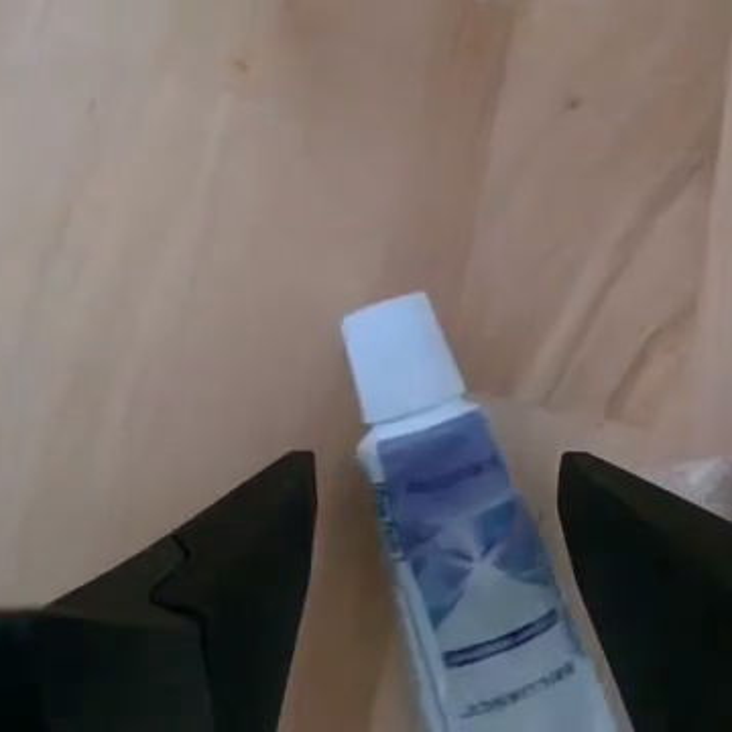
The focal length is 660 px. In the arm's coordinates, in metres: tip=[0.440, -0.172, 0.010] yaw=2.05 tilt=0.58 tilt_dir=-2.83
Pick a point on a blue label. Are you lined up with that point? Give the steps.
Blue label: at (434, 533)
Going straight down, the gripper lands at: (442, 486)
Error right in the image ≈ -0.003 m
Error up in the image ≈ -0.008 m
Image right, in the arm's axes = (cos(yaw), sin(yaw)) = (cos(2.05), sin(2.05)) = (-0.461, 0.887)
Image up, in the arm's axes = (-sin(yaw), cos(yaw)) = (-0.887, -0.461)
Move = error right · image right + error up · image up = -0.003 · (-0.461, 0.887) + (-0.008) · (-0.887, -0.461) = (0.008, 0.001) m
New position = tip + move = (0.440, -0.172) + (0.008, 0.001) = (0.448, -0.171) m
Distance to move = √(0.008² + 0.001²) = 0.008 m
Lined up (within 0.02 m)? 0.008 < 0.02, so yes
